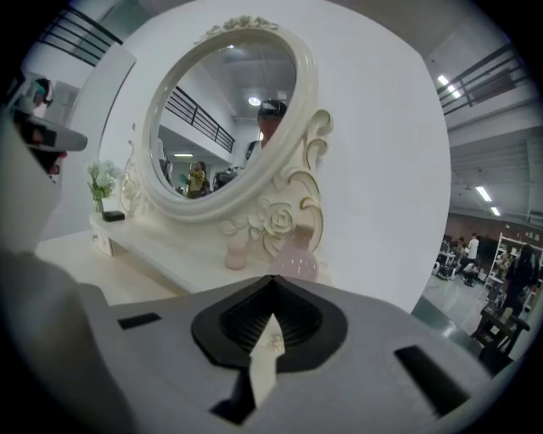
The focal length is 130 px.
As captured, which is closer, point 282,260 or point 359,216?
point 282,260

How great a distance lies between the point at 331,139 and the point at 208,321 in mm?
309

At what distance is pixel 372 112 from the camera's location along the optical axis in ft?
0.679

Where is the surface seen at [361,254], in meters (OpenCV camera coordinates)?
(0.205, 0.094, 0.255)

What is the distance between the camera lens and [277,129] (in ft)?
0.716

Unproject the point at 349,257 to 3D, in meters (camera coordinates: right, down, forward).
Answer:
(0.176, 0.098, 0.257)

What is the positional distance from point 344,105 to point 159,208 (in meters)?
0.513

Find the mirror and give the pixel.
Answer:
[224,119]

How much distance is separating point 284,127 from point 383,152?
0.235 metres

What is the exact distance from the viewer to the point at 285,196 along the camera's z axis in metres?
0.246

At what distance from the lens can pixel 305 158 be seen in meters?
0.229

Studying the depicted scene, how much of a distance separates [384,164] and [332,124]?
15.5 cm

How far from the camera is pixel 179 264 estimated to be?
0.184 m

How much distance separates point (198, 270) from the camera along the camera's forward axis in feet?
0.618

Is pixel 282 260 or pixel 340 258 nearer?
pixel 282 260

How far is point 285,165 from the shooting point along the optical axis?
23.1 cm

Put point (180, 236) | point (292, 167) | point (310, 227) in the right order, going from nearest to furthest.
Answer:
point (310, 227)
point (292, 167)
point (180, 236)

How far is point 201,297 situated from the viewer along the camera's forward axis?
6.6 cm
